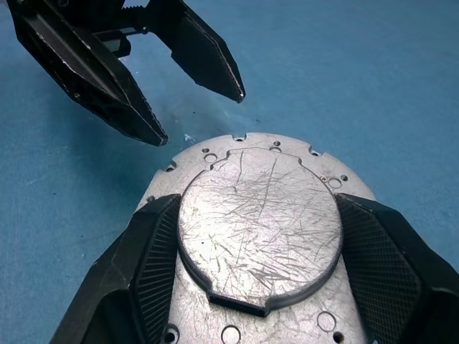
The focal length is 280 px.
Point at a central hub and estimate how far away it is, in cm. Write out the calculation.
Location: (260, 236)
Edge pixels: (194, 279), (323, 182)
Apparent size = √((323 - 194)² + (279 - 182)²) = 161 px
Physical size ≈ 5.7 cm
Depth = focal length × physical size / apparent size = 280 × 5.7 / 161 = 9.9 cm
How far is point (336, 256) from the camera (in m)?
0.086
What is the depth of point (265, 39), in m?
0.263
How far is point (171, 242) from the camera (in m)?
0.089
